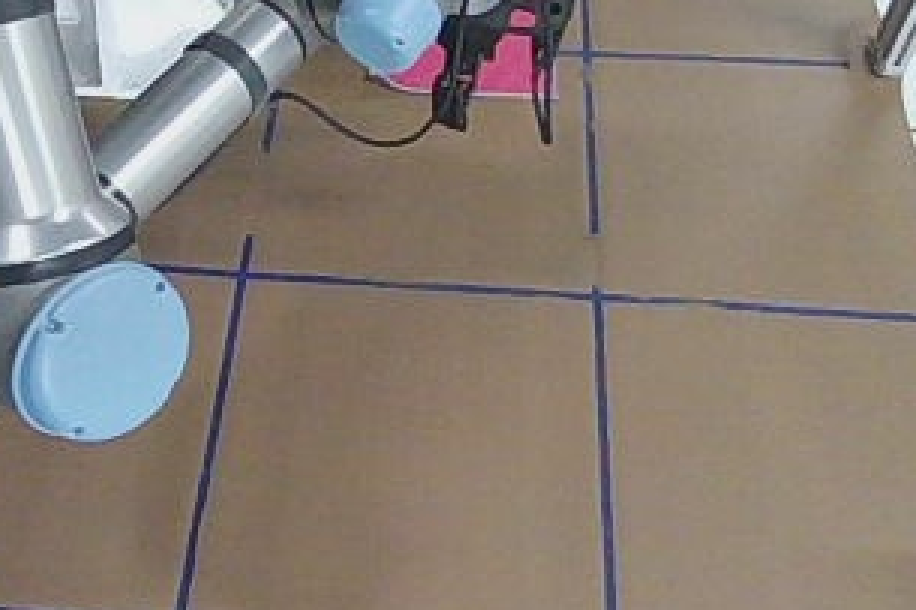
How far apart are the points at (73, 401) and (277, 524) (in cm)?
45.2
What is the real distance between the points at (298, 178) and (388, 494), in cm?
43.2
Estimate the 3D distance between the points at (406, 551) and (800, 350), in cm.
48.5
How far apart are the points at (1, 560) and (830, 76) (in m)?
1.158
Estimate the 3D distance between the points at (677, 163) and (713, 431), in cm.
37.2
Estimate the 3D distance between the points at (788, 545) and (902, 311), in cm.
33.2
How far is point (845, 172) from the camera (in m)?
1.349
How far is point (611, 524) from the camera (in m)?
1.084
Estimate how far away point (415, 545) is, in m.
1.067
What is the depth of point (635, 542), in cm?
107.0
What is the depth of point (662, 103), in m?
1.412
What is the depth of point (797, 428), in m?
1.145
